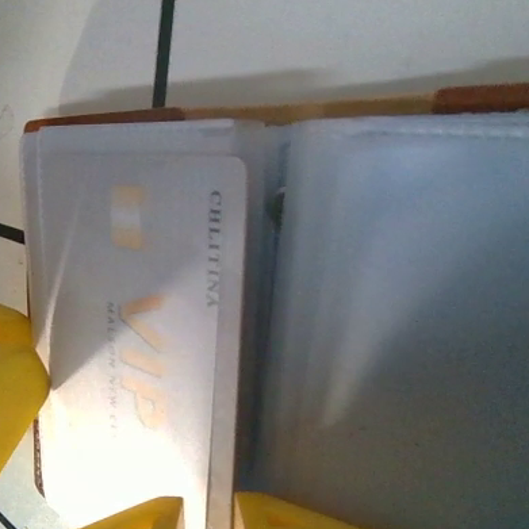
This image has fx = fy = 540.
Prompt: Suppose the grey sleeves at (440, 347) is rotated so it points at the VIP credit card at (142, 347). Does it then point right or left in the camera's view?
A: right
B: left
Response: B: left

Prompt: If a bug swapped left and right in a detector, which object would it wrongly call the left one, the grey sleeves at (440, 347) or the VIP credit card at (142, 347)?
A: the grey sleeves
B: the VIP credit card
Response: A: the grey sleeves

